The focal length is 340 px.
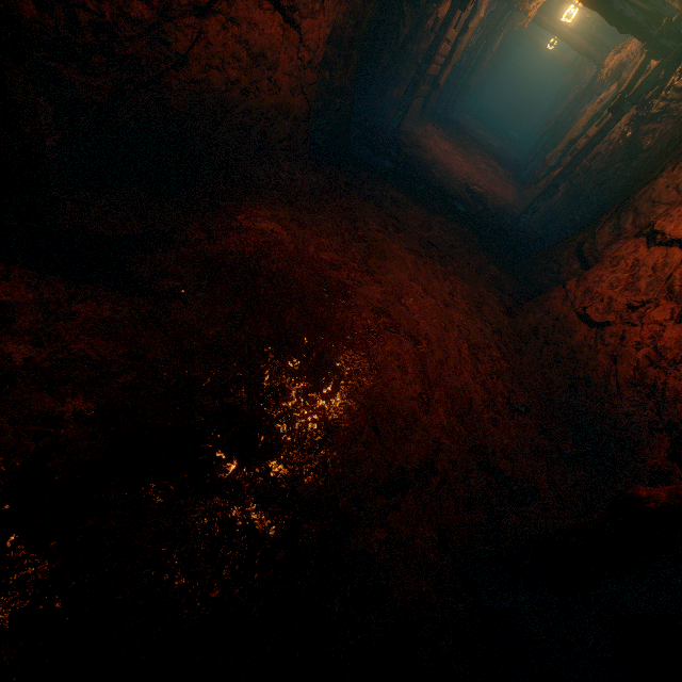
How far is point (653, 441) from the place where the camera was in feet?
10.3

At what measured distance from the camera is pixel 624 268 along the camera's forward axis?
422 centimetres

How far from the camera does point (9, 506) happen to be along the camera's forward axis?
62.6 inches

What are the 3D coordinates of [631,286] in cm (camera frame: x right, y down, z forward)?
(343, -65, 403)

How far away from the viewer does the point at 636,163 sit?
6.44 meters

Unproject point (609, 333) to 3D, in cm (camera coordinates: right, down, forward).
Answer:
(317, -9, 403)

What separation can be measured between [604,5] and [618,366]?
7.22 metres

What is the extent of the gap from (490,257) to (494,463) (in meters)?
4.41

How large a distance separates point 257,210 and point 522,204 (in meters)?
9.75

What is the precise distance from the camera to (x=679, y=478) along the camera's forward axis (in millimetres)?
2551

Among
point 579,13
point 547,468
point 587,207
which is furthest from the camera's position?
point 579,13

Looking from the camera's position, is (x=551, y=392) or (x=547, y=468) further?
(x=551, y=392)

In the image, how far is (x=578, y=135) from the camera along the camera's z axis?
9.52m

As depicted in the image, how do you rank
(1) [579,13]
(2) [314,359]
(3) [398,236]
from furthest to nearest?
(1) [579,13]
(3) [398,236]
(2) [314,359]

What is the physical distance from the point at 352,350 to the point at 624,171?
7353mm

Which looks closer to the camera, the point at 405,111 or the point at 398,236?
the point at 398,236

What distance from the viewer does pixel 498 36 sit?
44.9 feet

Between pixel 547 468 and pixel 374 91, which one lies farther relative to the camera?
pixel 374 91

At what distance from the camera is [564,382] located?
13.9 ft

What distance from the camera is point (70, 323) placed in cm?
231

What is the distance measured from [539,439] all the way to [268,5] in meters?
5.46

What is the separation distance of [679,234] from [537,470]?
309cm

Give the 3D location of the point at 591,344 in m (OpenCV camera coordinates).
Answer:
(3.06, 0.05, 4.15)
